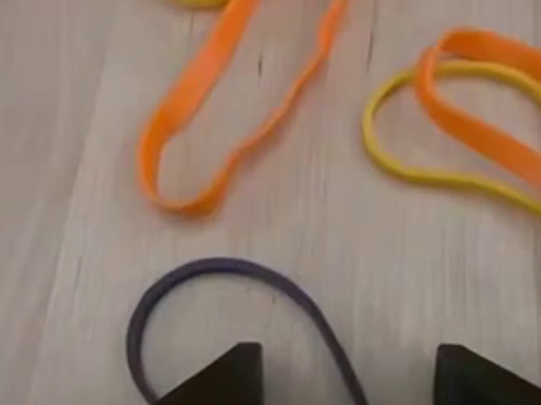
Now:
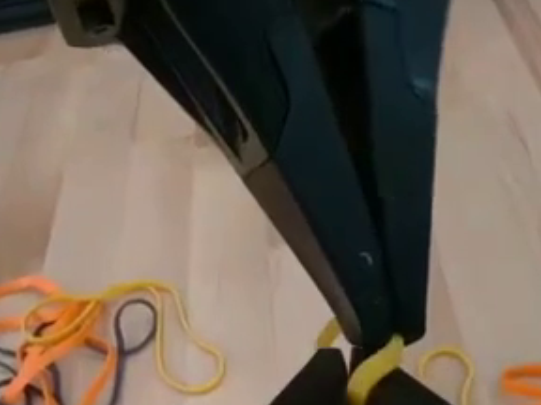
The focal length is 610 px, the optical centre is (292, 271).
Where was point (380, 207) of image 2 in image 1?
moved
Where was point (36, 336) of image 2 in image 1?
out of view
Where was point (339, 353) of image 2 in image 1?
on the gripper
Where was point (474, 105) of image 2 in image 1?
out of view
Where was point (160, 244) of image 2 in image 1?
out of view
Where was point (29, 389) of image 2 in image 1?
out of view
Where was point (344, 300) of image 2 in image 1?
moved
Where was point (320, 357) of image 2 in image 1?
on the gripper
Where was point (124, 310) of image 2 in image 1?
out of view
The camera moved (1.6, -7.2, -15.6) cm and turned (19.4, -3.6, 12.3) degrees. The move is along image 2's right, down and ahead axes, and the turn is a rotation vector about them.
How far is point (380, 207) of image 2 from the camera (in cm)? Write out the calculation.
Match in image 1: it moved, so can't triangulate
Estimated depth ≈ 9.3 cm
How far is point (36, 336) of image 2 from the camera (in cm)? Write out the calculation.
Match in image 1: out of view, so can't triangulate
Estimated depth ≈ 33.8 cm
